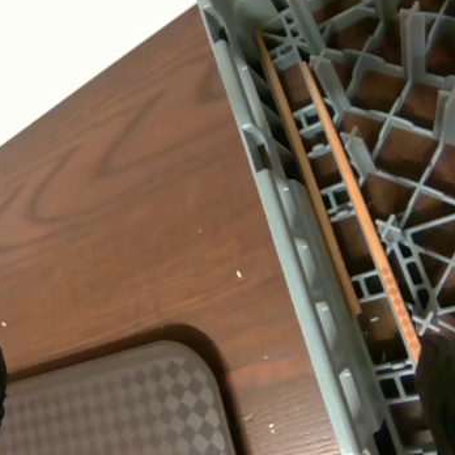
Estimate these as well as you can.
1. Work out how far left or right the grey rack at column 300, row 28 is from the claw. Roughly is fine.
right: 7 centimeters
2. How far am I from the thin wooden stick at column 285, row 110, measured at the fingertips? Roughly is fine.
27 centimeters
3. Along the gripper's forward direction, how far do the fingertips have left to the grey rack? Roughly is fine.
25 centimeters
